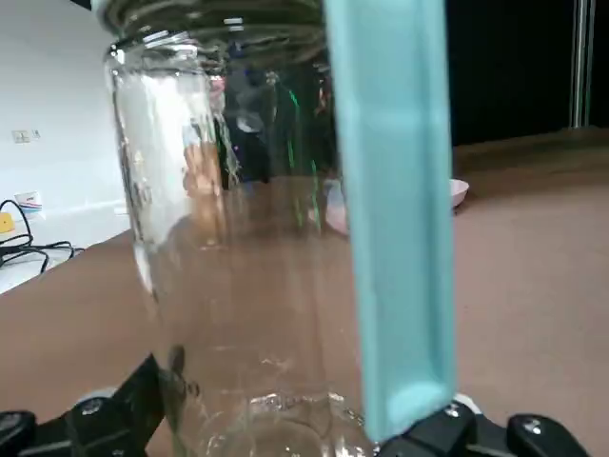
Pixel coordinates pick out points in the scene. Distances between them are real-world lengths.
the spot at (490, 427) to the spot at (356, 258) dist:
5.9 cm
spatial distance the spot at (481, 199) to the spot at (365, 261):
47.2 cm
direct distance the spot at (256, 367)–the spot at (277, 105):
8.1 cm
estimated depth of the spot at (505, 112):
114.8 cm
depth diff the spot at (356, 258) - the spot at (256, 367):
-3.1 cm
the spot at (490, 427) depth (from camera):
9.7 cm
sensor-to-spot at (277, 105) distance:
9.7 cm
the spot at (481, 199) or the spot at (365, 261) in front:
the spot at (365, 261)
